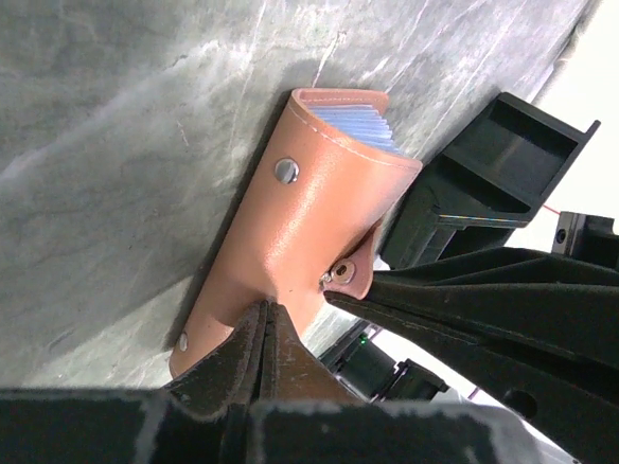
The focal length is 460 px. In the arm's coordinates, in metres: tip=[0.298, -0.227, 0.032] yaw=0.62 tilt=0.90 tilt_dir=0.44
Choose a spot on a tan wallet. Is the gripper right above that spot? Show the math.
Tan wallet: pixel (328, 182)
Spot straight below the gripper: (217, 270)
Offset right in the image ~ 0.026 m
Offset up in the image ~ 0.040 m
Image right, in the arm's axes = (cos(yaw), sin(yaw)) = (cos(0.62), sin(0.62)) = (0.814, 0.581)
Image up, in the arm's axes = (-sin(yaw), cos(yaw)) = (-0.581, 0.814)
Move = offset right * image right + offset up * image up = 0.026 * (0.814, 0.581) + 0.040 * (-0.581, 0.814) = (-0.002, 0.048) m
New position = tip + move = (0.298, -0.227) + (-0.002, 0.048) = (0.296, -0.179) m
Distance to move = sqrt((-0.002)**2 + 0.048**2) = 0.048 m
Lined up (within 0.02 m)? 0.048 >= 0.02, so no
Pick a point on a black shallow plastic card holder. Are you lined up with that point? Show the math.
Black shallow plastic card holder: pixel (481, 190)
Spot straight below the gripper: (217, 270)
Offset right in the image ~ 0.196 m
Offset up in the image ~ -0.107 m (measured parallel to the ground, though from here the point appears above the landing spot)
Image right, in the arm's axes = (cos(yaw), sin(yaw)) = (cos(0.62), sin(0.62)) = (0.814, 0.581)
Image up, in the arm's axes = (-sin(yaw), cos(yaw)) = (-0.581, 0.814)
Move = offset right * image right + offset up * image up = 0.196 * (0.814, 0.581) + (-0.107) * (-0.581, 0.814) = (0.222, 0.027) m
New position = tip + move = (0.298, -0.227) + (0.222, 0.027) = (0.520, -0.200) m
Distance to move = sqrt(0.222**2 + 0.027**2) = 0.224 m
Lined up (within 0.02 m)? 0.224 >= 0.02, so no
